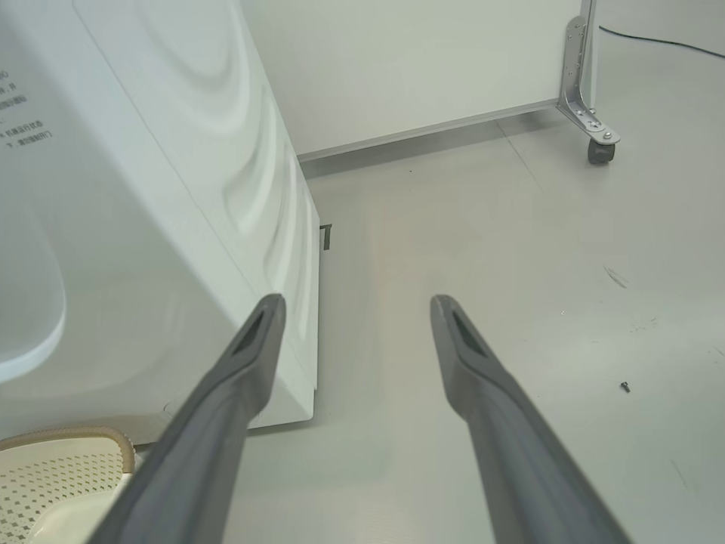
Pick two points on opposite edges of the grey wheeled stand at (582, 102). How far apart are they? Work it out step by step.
Physical size: about 25.3 cm
Endpoints: (565, 33), (598, 163)
Size in the image = sqrt((598 - 565)^2 + (163 - 33)^2) = 134 px
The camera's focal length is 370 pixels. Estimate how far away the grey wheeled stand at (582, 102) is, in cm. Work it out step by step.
Depth = focal length * physical size / size in the image = 370 * 25.3 / 134 = 69.9 cm
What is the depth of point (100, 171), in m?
0.20
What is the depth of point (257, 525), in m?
0.41
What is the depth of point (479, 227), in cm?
66.3
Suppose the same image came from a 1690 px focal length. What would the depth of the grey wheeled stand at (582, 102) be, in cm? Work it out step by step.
Depth = focal length * physical size / size in the image = 1690 * 25.3 / 134 = 319.1 cm
